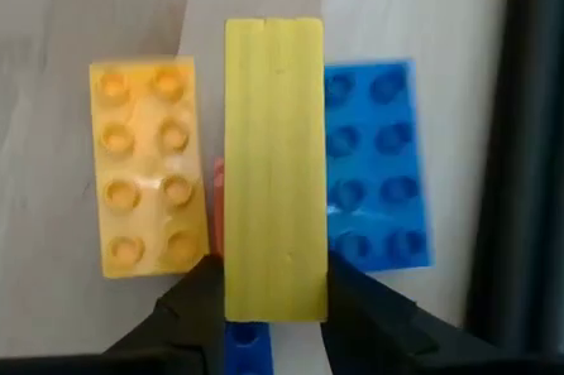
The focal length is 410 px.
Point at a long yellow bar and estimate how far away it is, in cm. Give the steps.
Pixel: (273, 169)
Edge pixels: (275, 18), (275, 321)
Apparent span = 321 - 18 = 303 px
True span: about 7.0 cm
Depth = focal length * true span / apparent span = 410 * 7.0 / 303 = 9.5 cm
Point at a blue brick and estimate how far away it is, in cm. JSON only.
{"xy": [380, 163], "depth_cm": 11.9}
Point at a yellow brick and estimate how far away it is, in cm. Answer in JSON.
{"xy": [149, 164], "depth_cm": 11.8}
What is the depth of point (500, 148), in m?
0.135
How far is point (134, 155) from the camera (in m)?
0.118
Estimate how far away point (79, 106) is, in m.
0.138
